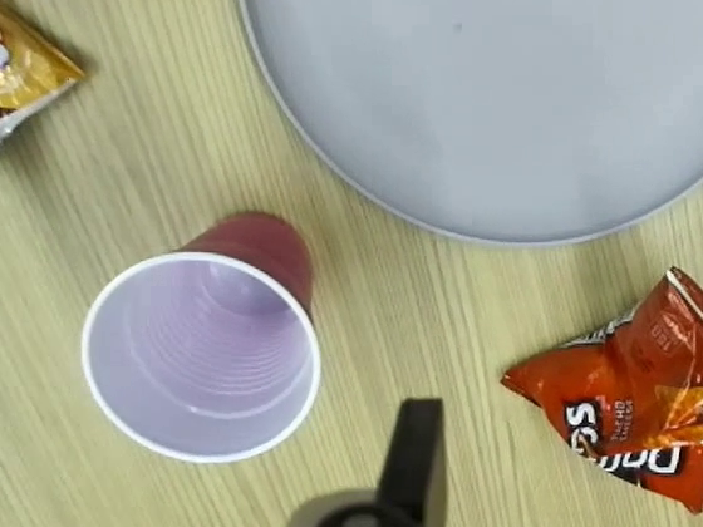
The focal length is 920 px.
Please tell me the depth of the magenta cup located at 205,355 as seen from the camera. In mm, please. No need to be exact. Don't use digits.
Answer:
Four hundred thirty-nine millimetres
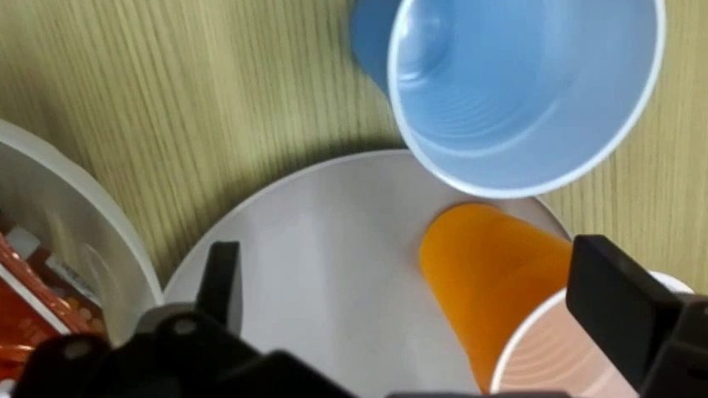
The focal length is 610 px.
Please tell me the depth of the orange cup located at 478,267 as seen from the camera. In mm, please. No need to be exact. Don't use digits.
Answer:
Two hundred seventy-seven millimetres
